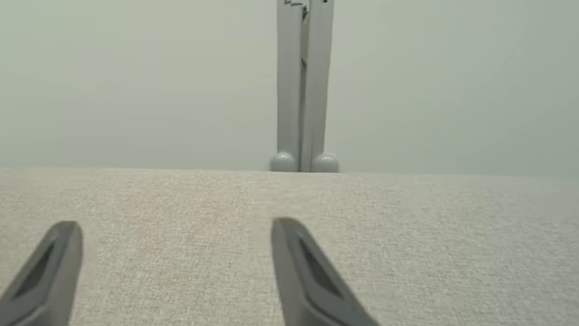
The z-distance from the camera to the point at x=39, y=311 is 0.07 meters.
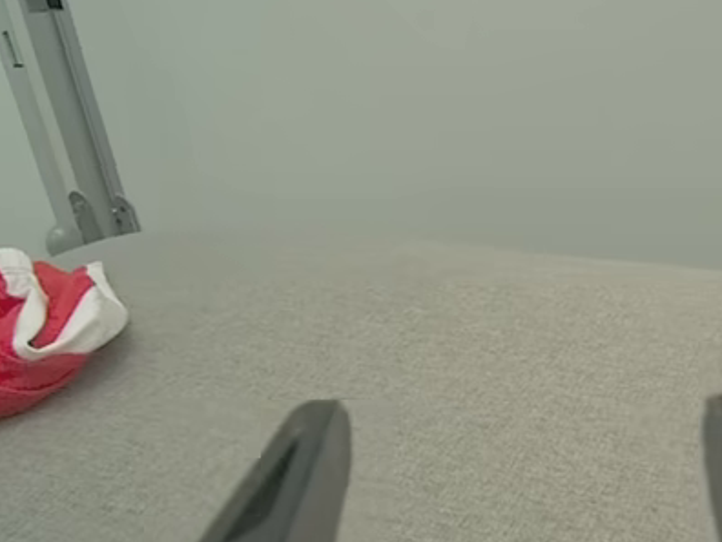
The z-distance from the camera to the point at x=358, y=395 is 0.40 meters.
